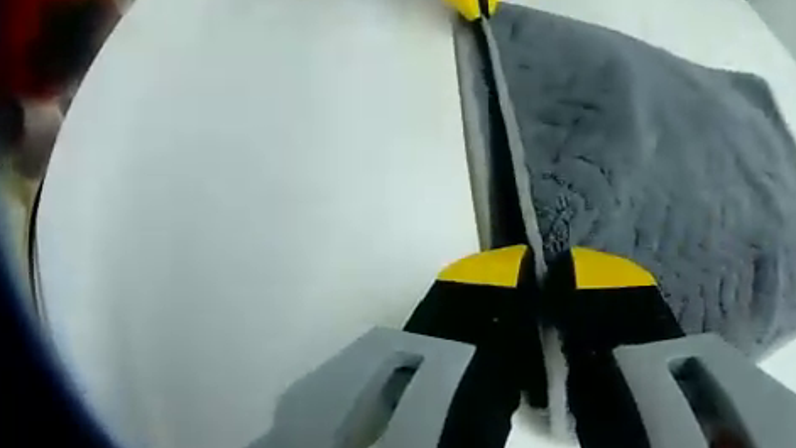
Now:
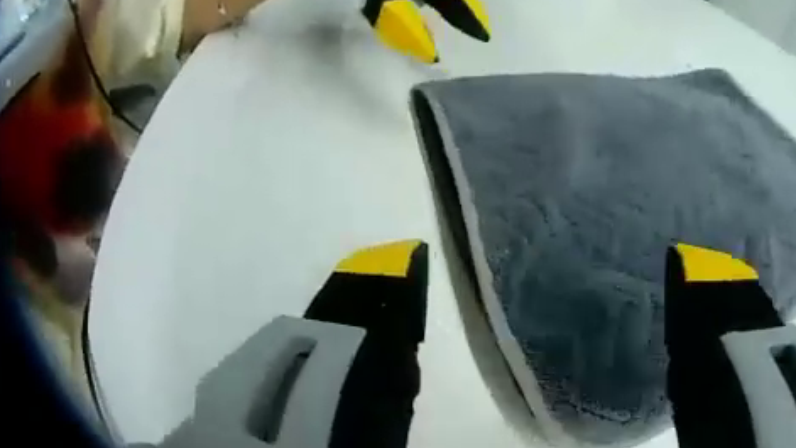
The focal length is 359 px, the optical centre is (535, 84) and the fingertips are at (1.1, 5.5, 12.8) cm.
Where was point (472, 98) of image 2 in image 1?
[530, 29]
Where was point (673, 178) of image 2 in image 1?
[707, 176]
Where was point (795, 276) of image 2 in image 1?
[789, 309]
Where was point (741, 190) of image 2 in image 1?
[761, 208]
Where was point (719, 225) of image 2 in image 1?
[738, 239]
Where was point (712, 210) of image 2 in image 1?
[735, 221]
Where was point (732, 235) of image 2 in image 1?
[748, 252]
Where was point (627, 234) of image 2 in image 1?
[663, 221]
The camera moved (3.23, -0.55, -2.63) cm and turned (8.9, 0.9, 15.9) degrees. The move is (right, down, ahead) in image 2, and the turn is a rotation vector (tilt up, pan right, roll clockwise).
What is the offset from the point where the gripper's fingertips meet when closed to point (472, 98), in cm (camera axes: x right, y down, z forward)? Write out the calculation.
Same point in image 1: (530, 29)
Lens distortion: small
Without the rotation = (530, 29) rotated by (-8.9, -0.9, -15.9) degrees = (517, 89)
Disparity in x = 517 - 472 = 45 px
Pixels from centre = 517 - 535 = -18 px
Depth = (focal length * move right - pixels from centre * move ahead) / disparity = (359 * 3.23 - (-18) * (-2.63)) / 45 = (1159.57 - 47.34) / 45 = 1112.23 / 45 = 24.7 cm
Right of the camera = (x - centre x) * depth / focal length = (472 - 535) * 24.7 / 359 = -4.3 cm
Down from the camera = (y - centre y) * depth / focal length = (98 - 84) * 24.7 / 359 = 1.0 cm
From the fingertips = (right, down, depth) - fingertips = (-4.3, 1.0, 24.7) - (1.1, 5.5, 12.8) = (-5.4, -4.5, 11.9) cm
If I closed now, would that point be between the fingertips? no
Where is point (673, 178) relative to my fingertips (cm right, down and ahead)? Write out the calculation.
Same point in image 1: (707, 176)
Lens distortion: too large to triangulate
Estimated depth: about 23.4 cm
Right of the camera: about 9.7 cm
Down from the camera: about 6.7 cm
From the fingertips = (right, down, depth) - fingertips = (9.7, 6.7, 23.4) - (1.1, 5.5, 12.8) = (8.6, 1.2, 10.6) cm
If I closed now, would that point be between the fingertips? no
